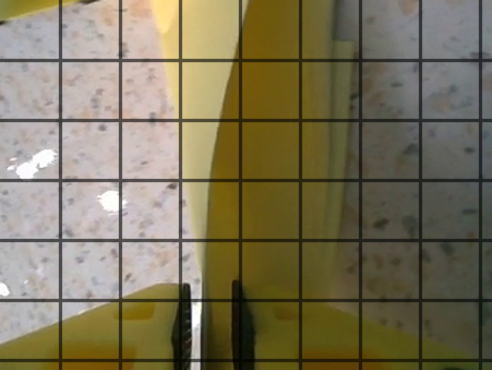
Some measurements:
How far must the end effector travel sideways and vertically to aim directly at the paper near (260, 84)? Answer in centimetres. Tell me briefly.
About 0.8 cm right and 3.2 cm up.
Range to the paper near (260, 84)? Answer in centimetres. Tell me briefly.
Close to 9.8 cm.
